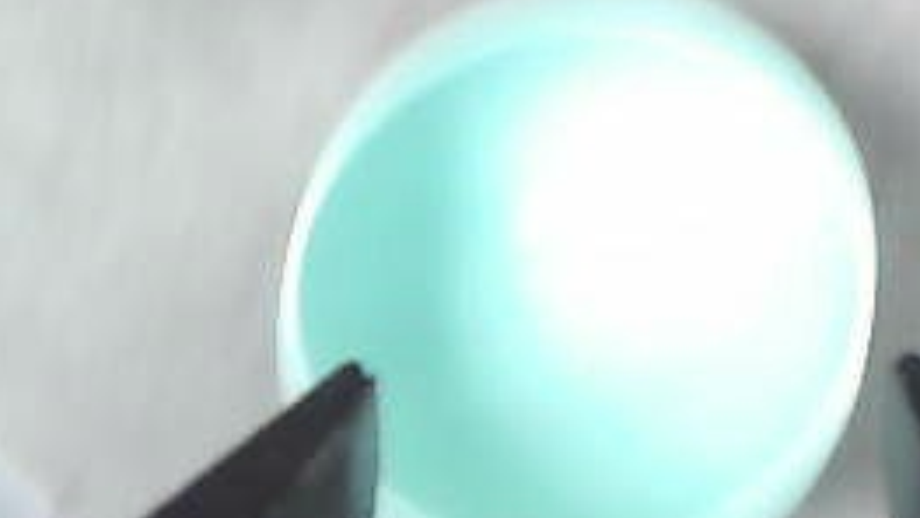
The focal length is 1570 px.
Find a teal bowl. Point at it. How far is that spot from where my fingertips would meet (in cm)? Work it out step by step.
Where the fingertips would meet: at (635, 412), depth ≈ 12.3 cm
Teal bowl: at (582, 232), depth ≈ 37.2 cm
Ahead = object depth − fingertip depth = 37.2 − 12.3 = 24.9 cm
Right of the fingertips ≈ -1.0 cm
Down from the fingertips ≈ 1.7 cm
Total distance = √(ahead² + right² + down²) = √(24.9² + (-1.0)² + 1.7²) = 25.0 cm
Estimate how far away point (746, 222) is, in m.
0.358
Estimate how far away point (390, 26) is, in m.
0.403
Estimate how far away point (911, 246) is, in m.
0.352
